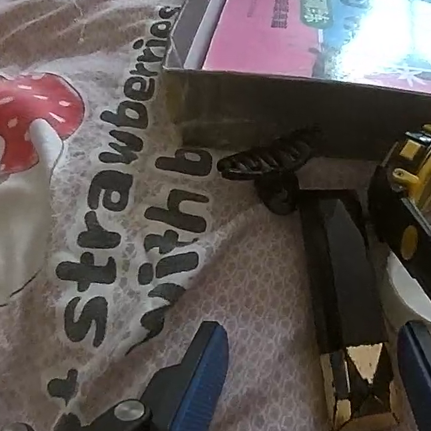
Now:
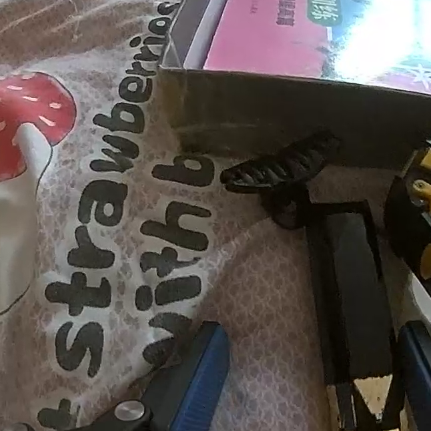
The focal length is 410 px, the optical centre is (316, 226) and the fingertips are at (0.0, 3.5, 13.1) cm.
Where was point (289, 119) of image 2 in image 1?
[283, 115]
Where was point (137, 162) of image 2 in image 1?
[141, 155]
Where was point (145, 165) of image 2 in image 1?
[149, 157]
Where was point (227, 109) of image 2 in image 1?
[225, 106]
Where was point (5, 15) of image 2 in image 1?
[12, 18]
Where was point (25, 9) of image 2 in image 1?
[31, 12]
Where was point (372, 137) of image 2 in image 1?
[361, 132]
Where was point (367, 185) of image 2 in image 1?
[354, 175]
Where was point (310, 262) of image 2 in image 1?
[302, 243]
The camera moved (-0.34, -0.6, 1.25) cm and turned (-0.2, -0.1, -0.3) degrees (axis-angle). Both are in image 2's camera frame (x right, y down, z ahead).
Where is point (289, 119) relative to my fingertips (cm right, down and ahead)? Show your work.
In image 1: (283, 115)
Lens distortion: small
Without the rotation = (283, 115) rotated by (0.2, 0.1, 0.3) degrees = (284, 113)
Disparity in y = 113 − 119 = -6 px, too small to triangulate
Estimated depth ≈ 14.1 cm
Right of the camera = (x − centre x) × depth / focal length = (289 − 316) × 14.1 / 410 = -0.9 cm
Down from the camera = (y − centre y) × depth / focal length = (119 − 226) × 14.1 / 410 = -3.7 cm
Offset = (right, down, depth) − fingertips = (-0.9, -3.7, 14.1) − (0.0, 3.5, 13.1) = (-0.9, -7.2, 1.0) cm
Would the fingertips close on that exact spot? no
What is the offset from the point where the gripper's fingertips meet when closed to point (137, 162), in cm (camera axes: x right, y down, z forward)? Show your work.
In image 1: (141, 155)
Lens distortion: too large to triangulate
Estimated depth ≈ 14.1 cm
Right of the camera ≈ -6.6 cm
Down from the camera ≈ -2.4 cm
Offset = (right, down, depth) − fingertips = (-6.6, -2.4, 14.1) − (0.0, 3.5, 13.1) = (-6.6, -5.9, 1.0) cm
Would the fingertips close on that exact spot? no
